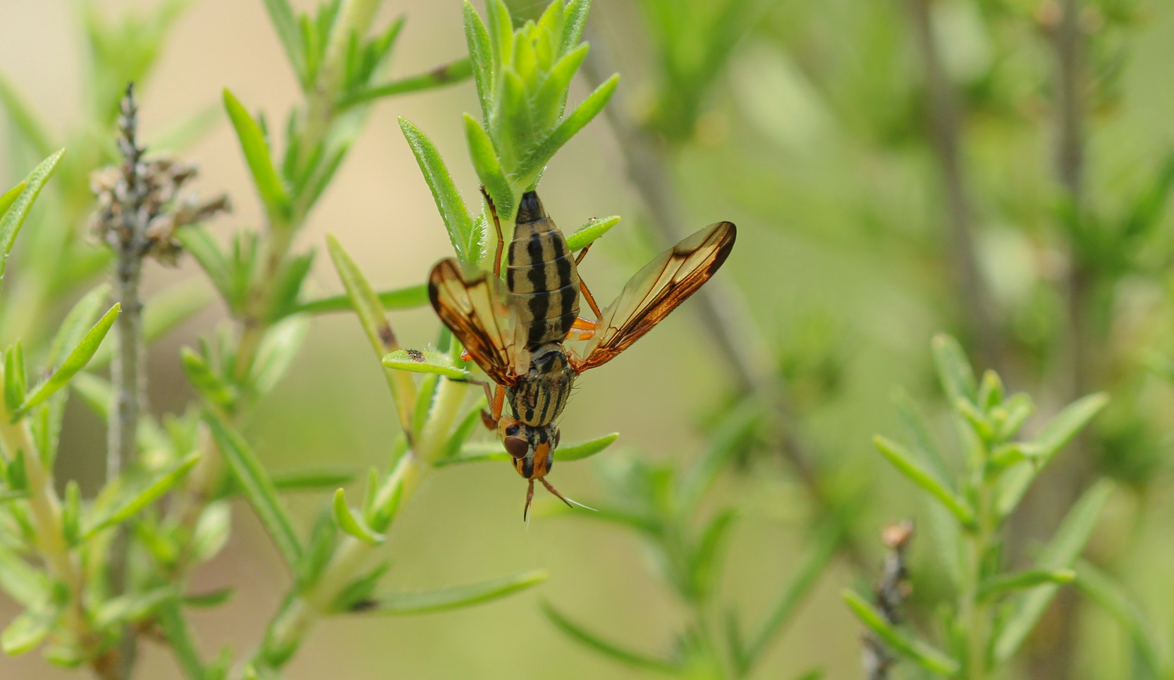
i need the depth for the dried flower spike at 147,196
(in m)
The dried flower spike at 147,196 is at a depth of 0.062 m.

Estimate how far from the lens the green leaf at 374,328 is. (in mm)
From the lens, the green leaf at 374,328 is about 60 mm away.

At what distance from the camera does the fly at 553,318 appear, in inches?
From where the picture was taken, the fly at 553,318 is about 2.7 in away.

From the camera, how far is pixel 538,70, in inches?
Pixel 538,70 sits 2.2 in from the camera.

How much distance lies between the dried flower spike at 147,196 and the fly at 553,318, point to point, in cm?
The distance of the dried flower spike at 147,196 from the fly at 553,318 is about 1.8 cm.

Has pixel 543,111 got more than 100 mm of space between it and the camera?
no

